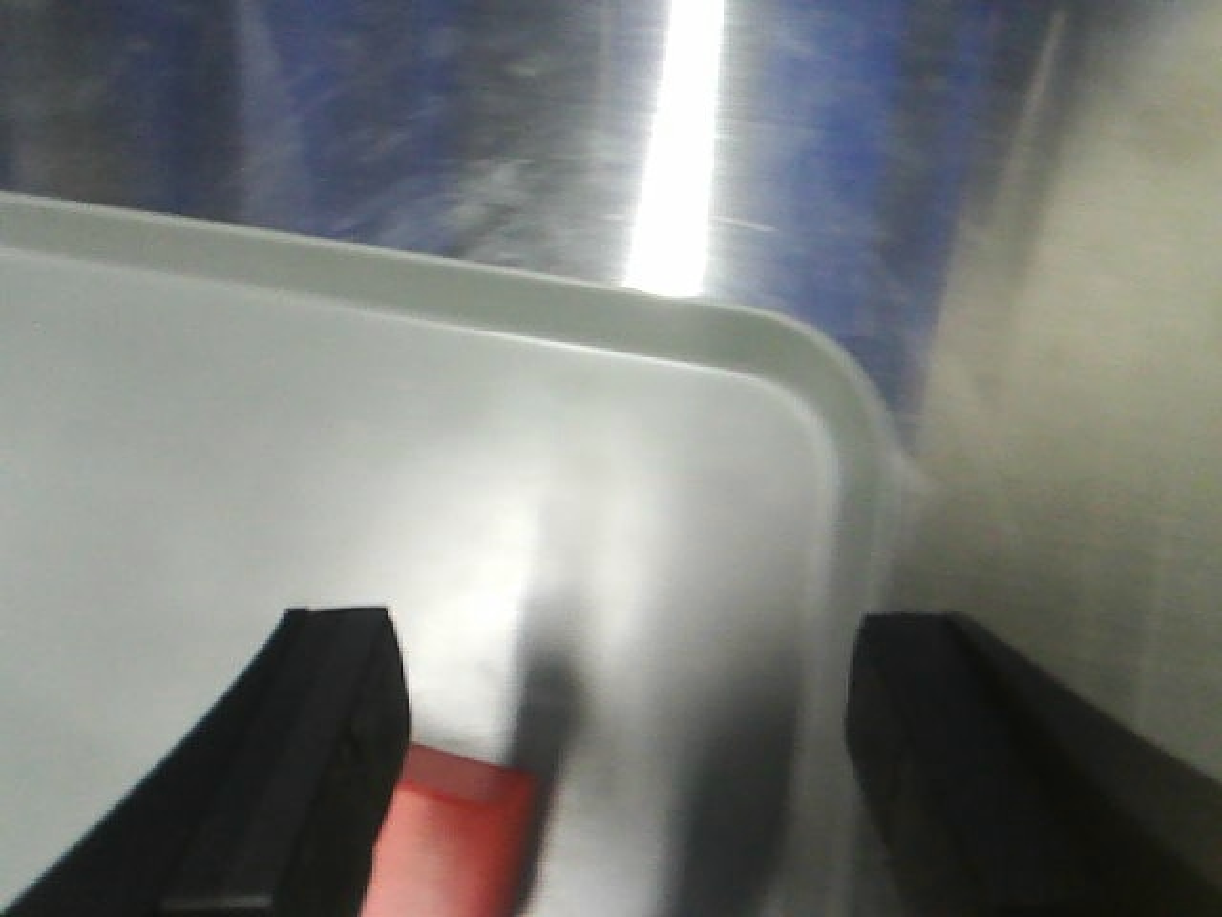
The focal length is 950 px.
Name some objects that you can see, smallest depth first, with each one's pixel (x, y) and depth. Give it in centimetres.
red block: [451, 841]; 16.2 cm
gray plastic tray: [627, 551]; 19.9 cm

